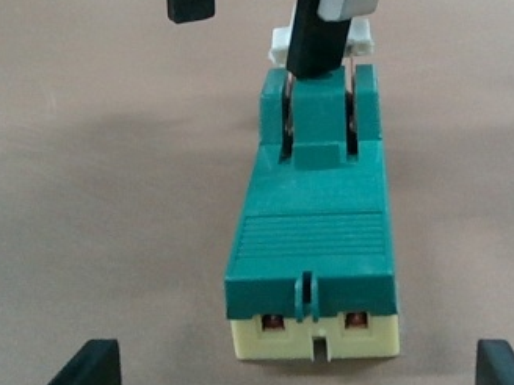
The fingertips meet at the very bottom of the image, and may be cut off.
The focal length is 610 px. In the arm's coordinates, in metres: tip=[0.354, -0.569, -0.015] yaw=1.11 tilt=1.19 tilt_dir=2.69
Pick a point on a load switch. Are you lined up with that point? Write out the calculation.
Load switch: at (309, 232)
Going straight down, the gripper lands at: (299, 375)
Gap right in the picture ≈ 0.004 m
Gap up in the picture ≈ 0.017 m
Picture right, in the arm's axes = (cos(yaw), sin(yaw)) = (cos(1.11), sin(1.11)) = (0.445, 0.896)
Picture up, in the arm's axes = (-sin(yaw), cos(yaw)) = (-0.896, 0.445)
Move = gap right × picture right + gap up × picture up = 0.004 × (0.445, 0.896) + 0.017 × (-0.896, 0.445) = (-0.013, 0.011) m
New position = tip + move = (0.354, -0.569) + (-0.013, 0.011) = (0.341, -0.558) m
Distance to move = √((-0.013)² + 0.011²) = 0.017 m
Lined up (within 0.02 m)? 0.017 < 0.02, so yes
